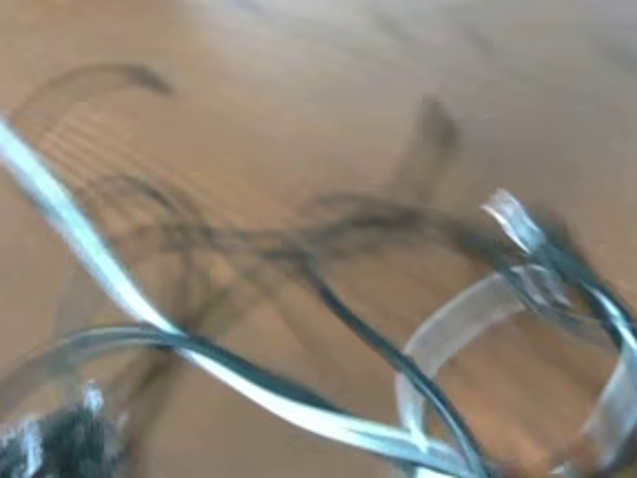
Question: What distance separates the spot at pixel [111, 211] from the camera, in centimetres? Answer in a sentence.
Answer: The spot at pixel [111, 211] is at a depth of 49.1 centimetres.

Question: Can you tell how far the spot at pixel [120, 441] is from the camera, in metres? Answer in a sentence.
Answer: The distance between the lens and the spot at pixel [120, 441] is 0.356 metres.

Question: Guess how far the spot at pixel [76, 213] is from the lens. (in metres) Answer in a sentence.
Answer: From the lens, the spot at pixel [76, 213] is about 0.510 metres away.

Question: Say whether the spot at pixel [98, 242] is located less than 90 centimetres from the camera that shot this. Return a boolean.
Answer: true

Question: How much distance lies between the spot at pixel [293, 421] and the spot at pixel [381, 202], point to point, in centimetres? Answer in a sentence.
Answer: The estimated distance from the spot at pixel [381, 202] to the spot at pixel [293, 421] is 12.8 centimetres.

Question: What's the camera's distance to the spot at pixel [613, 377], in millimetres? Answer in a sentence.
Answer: The z-distance from the camera to the spot at pixel [613, 377] is 265 millimetres.

